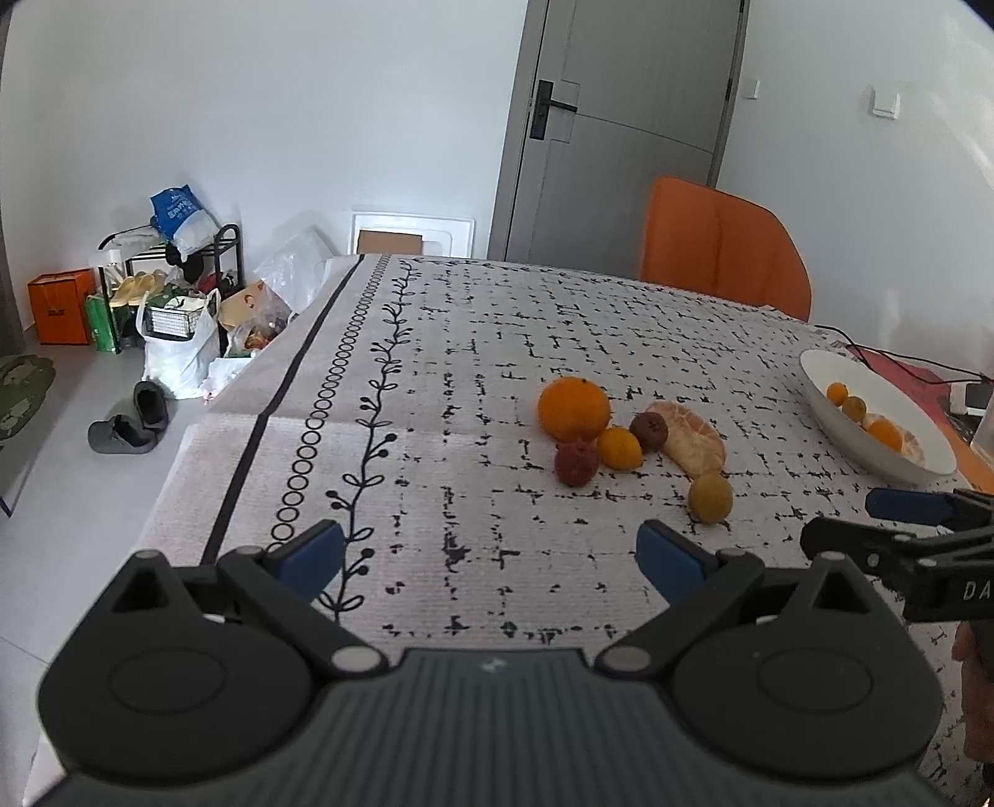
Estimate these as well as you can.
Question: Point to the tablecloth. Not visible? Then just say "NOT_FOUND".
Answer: [473, 348]

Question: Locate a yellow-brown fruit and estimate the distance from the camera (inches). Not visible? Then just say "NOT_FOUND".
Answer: [710, 497], 9in

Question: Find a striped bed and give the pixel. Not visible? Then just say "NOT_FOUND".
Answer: NOT_FOUND

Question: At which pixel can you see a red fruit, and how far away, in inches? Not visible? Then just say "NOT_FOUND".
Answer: [576, 463], 10in

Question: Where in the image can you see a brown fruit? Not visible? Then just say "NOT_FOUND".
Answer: [648, 431]

